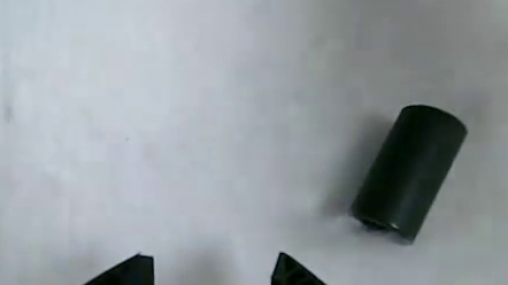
Determine the length of the loose sleeve near (408, 189). (Unit: cm) -> It comes to about 3.5 centimetres.
